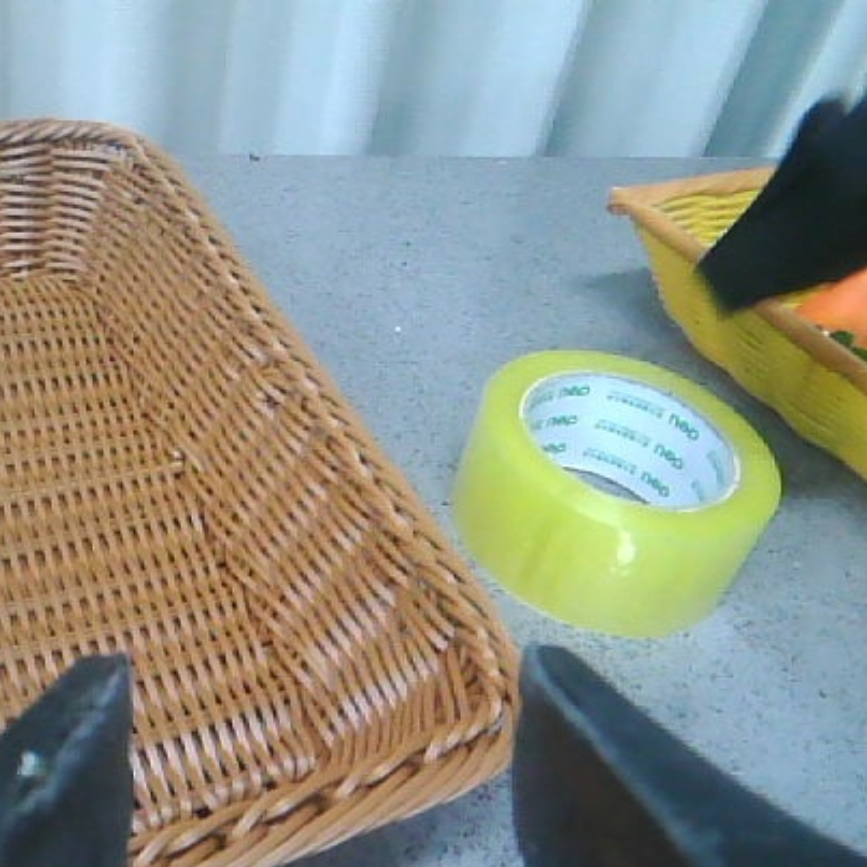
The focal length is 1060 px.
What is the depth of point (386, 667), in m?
0.29
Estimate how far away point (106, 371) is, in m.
0.40
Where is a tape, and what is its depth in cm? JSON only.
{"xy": [624, 463], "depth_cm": 43.3}
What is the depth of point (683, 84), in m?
0.72
